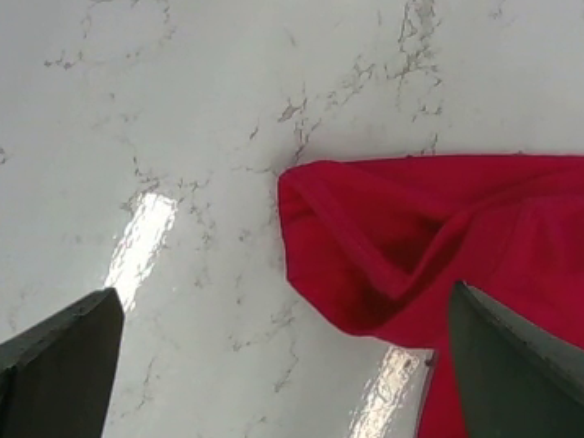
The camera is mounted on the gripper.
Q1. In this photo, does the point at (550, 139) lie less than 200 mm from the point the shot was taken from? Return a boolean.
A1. False

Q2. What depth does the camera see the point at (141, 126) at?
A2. Estimated at 338 mm.

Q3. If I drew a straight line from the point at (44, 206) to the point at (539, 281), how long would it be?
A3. It comes to 253 mm.

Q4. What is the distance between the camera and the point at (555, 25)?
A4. Depth: 361 mm.

